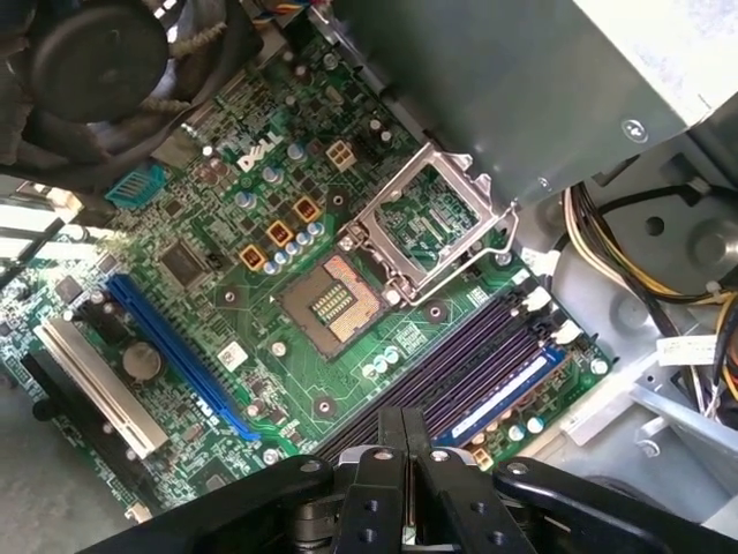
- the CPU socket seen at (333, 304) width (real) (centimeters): 3.9
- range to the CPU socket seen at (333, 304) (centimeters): 23.3
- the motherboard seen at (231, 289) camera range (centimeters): 23.7
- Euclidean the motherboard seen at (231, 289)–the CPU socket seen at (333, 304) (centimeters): 5.4
